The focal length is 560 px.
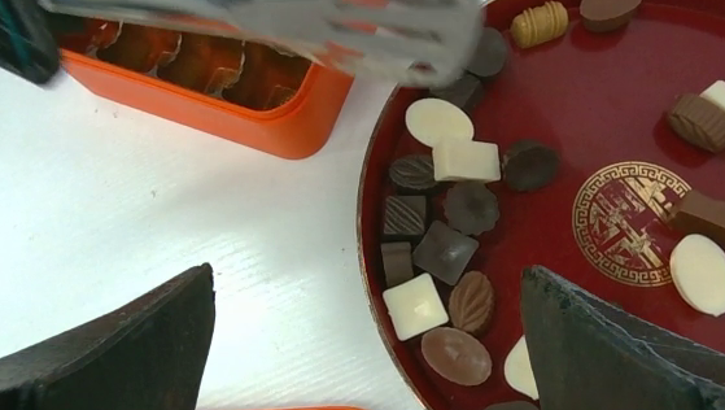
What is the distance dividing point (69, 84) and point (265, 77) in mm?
155

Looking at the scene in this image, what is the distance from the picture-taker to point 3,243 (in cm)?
35.6

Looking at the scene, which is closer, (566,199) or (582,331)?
(582,331)

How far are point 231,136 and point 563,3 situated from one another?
216 mm

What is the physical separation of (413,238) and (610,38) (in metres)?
0.173

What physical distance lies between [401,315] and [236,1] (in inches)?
6.76

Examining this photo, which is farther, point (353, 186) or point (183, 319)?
point (353, 186)

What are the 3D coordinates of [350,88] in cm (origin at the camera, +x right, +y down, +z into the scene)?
(-0.7, -7.3, 35.3)

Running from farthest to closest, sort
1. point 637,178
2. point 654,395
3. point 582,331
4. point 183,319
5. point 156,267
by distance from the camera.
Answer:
point 156,267
point 637,178
point 183,319
point 582,331
point 654,395

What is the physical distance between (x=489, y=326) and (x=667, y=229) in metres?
0.109

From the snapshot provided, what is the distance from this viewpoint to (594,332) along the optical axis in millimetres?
97

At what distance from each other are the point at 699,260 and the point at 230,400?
0.838 ft

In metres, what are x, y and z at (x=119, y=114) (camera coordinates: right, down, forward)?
(-0.160, -0.059, 0.372)

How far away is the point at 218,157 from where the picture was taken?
0.352 metres

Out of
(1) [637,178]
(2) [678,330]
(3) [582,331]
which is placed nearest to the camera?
(3) [582,331]

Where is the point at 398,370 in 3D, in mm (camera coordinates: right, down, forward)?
(18, 81, 272)

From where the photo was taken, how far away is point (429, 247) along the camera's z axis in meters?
0.295

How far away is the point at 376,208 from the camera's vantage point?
1.013ft

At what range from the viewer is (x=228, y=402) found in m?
0.306

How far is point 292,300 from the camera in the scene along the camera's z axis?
0.318m

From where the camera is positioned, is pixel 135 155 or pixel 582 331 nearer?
pixel 582 331

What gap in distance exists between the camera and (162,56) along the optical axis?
349 mm

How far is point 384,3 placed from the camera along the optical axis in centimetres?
18.8
